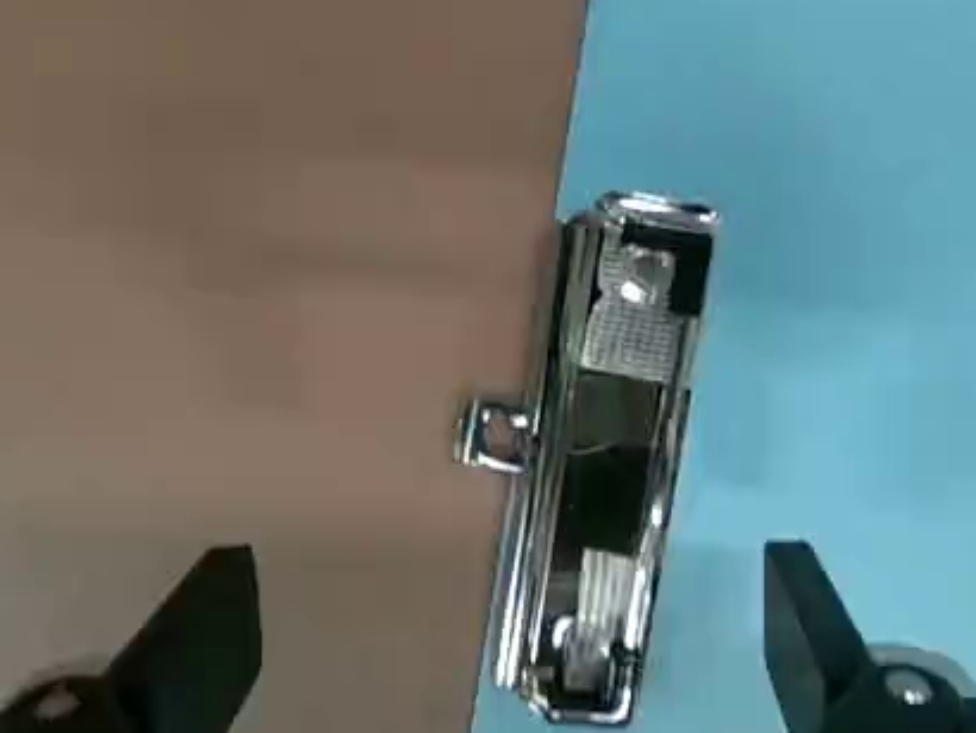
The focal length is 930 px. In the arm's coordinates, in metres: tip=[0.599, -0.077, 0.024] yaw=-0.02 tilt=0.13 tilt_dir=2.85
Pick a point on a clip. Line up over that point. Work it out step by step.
Clip: at (608, 455)
Spot straight below the gripper: (530, 527)
Gap right in the image: about 0.014 m
Gap up in the image: about 0.014 m
Image right, in the arm's axes = (cos(yaw), sin(yaw)) = (cos(-0.02), sin(-0.02)) = (1.000, -0.020)
Image up, in the arm's axes = (-sin(yaw), cos(yaw)) = (0.020, 1.000)
Move = gap right * image right + gap up * image up = 0.014 * (1.000, -0.020) + 0.014 * (0.020, 1.000) = (0.014, 0.014) m
New position = tip + move = (0.599, -0.077) + (0.014, 0.014) = (0.613, -0.063) m
Length of the move = sqrt(0.014^2 + 0.014^2) = 0.01980 m
Lined up already (within 0.02 m)? 0.01980 < 0.02, so yes
